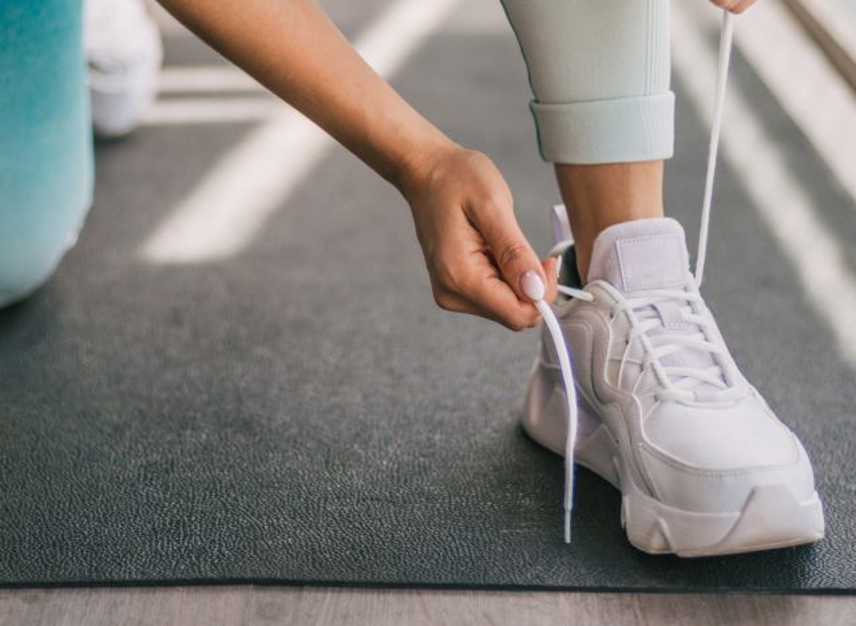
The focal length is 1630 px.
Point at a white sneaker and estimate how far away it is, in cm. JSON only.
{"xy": [670, 408], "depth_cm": 108.1}
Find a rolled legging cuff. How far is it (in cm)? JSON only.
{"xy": [606, 130], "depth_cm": 108.4}
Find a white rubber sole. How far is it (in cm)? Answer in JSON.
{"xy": [694, 527], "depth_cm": 105.4}
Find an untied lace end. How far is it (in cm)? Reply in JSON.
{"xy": [570, 412], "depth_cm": 109.0}
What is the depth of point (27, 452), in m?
1.200
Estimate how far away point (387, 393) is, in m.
1.277
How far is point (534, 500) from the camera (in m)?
1.143
